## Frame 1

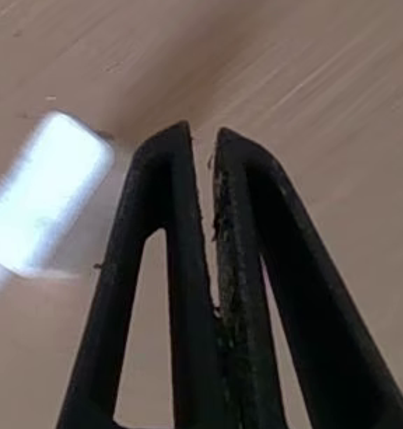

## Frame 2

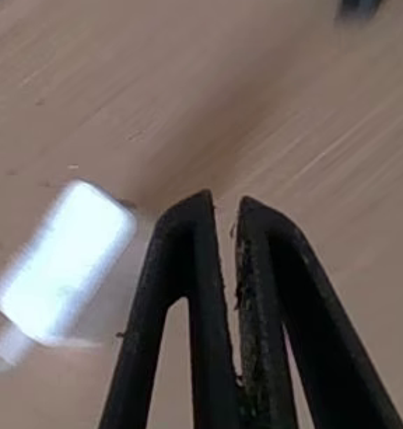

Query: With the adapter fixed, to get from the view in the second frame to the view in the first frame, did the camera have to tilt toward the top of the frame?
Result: no
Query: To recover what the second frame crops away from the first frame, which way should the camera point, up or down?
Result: down
